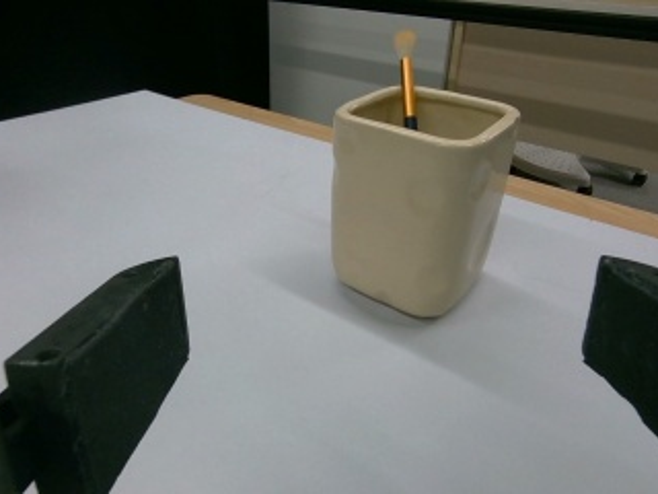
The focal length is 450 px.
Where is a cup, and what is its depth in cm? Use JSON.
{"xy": [420, 202], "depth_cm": 21.0}
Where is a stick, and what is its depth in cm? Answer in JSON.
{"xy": [408, 83], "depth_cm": 26.0}
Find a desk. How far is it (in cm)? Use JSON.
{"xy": [118, 186], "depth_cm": 38.7}
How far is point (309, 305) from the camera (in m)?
0.263
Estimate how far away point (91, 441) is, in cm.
6.2
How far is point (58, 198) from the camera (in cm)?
36.4
